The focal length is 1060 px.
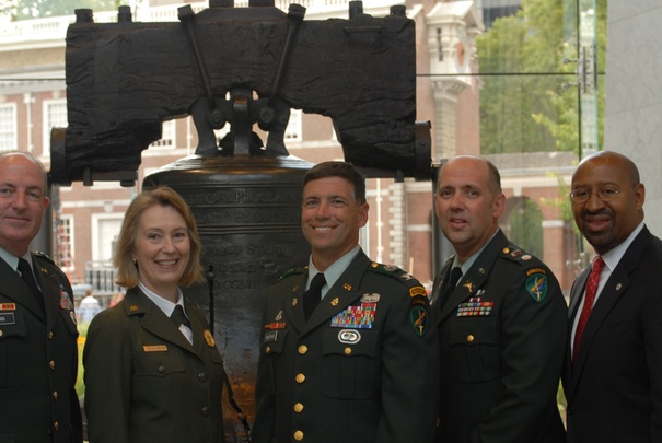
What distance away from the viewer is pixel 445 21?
15.1 m

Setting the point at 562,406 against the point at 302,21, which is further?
the point at 562,406

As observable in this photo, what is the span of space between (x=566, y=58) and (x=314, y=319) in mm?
8435

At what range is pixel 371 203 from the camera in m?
14.8

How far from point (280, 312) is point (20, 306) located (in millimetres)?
676

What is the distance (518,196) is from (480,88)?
161 centimetres

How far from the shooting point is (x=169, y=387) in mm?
2629

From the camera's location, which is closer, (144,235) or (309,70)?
(144,235)

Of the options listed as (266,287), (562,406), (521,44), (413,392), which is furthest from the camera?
(521,44)

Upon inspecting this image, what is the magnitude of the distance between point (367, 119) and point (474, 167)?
83 cm

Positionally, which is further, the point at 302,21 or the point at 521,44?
the point at 521,44

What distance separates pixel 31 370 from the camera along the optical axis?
2681mm

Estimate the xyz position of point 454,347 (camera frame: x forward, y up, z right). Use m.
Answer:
(2.83, -0.34, 0.33)

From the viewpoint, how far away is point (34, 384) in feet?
8.80

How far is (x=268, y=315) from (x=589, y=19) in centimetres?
756

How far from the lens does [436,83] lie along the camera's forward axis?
13.6 metres

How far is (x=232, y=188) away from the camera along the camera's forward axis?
3522 millimetres

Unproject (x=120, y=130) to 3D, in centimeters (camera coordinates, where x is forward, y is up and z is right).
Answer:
(361, 31, -72)

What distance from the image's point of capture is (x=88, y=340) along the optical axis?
2688mm

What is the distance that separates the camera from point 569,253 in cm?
1210

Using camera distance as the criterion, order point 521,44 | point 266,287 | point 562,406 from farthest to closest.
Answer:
point 521,44
point 562,406
point 266,287

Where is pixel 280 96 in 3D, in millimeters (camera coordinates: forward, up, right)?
(3642, 426, -173)

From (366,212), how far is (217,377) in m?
0.59
